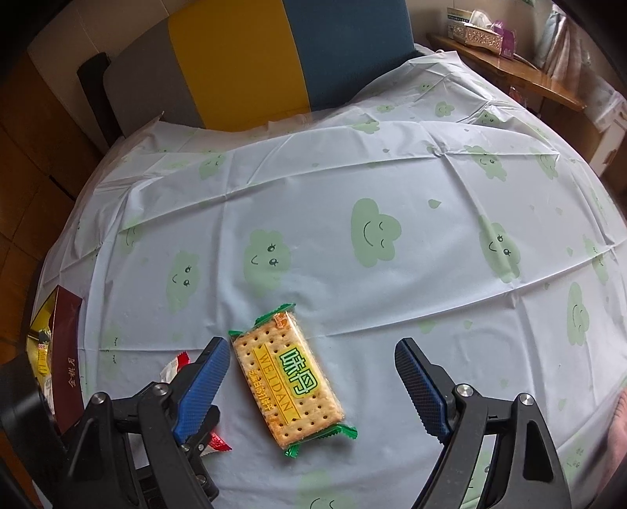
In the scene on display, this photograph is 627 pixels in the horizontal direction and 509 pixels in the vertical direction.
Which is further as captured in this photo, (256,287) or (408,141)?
(408,141)

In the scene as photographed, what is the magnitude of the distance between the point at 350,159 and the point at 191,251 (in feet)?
0.647

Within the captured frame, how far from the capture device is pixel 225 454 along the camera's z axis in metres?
0.142

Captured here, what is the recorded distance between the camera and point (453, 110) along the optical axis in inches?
13.64

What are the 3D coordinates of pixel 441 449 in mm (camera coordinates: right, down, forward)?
(92, 125, 117)

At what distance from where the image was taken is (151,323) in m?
0.203

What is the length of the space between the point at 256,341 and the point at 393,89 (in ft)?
2.295

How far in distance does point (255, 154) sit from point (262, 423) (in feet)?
0.964

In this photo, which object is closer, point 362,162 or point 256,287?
point 256,287

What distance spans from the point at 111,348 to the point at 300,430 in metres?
0.236

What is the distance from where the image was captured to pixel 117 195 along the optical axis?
13.67 inches

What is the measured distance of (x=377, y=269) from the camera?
18.7 cm

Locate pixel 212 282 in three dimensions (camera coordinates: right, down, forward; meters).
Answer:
(-0.092, 0.008, 0.210)

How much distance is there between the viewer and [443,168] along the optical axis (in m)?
0.216

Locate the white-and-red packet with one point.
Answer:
(176, 364)

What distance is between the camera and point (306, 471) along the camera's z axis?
0.129 metres

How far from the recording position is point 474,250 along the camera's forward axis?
6.90 inches

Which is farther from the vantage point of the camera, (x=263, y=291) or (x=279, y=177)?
(x=279, y=177)
